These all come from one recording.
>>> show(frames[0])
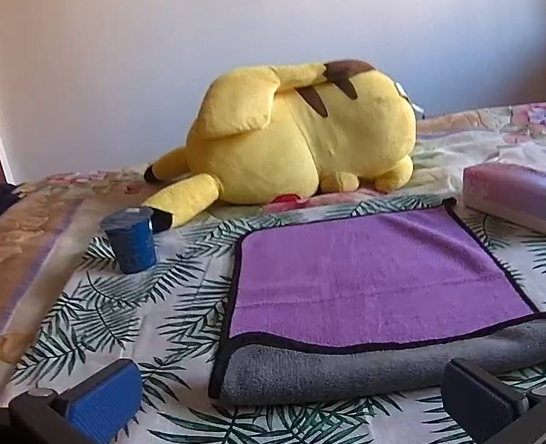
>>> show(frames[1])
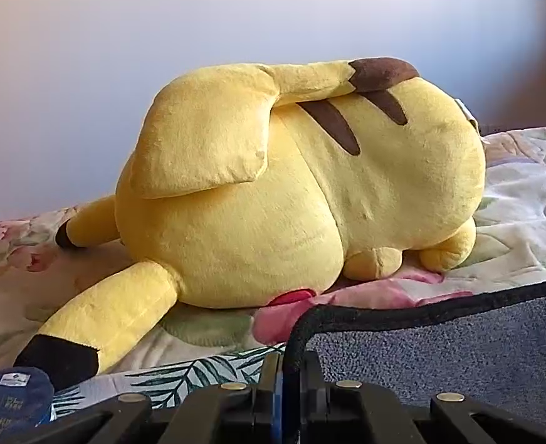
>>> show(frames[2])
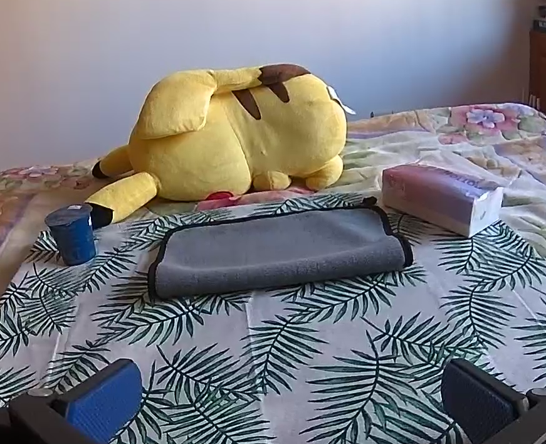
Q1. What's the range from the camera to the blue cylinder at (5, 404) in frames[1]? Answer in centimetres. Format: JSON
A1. {"result_cm": 21.5}

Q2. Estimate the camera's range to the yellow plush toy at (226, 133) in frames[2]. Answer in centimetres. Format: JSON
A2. {"result_cm": 76.9}

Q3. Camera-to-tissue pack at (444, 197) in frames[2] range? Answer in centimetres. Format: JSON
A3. {"result_cm": 57.1}

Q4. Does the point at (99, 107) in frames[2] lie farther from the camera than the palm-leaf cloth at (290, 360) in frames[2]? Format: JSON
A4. {"result": true}

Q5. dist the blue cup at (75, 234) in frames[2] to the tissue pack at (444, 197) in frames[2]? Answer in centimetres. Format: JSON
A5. {"result_cm": 47.7}

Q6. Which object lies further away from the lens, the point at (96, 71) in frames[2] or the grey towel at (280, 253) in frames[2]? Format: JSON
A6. {"result": "point at (96, 71) in frames[2]"}

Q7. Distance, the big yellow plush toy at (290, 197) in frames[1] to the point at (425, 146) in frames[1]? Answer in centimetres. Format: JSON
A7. {"result_cm": 14.1}

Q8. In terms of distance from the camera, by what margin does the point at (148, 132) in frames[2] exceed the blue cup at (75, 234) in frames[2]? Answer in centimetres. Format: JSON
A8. {"result_cm": 15.1}

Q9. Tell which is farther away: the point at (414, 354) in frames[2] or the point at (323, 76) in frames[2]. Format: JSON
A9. {"result": "point at (323, 76) in frames[2]"}

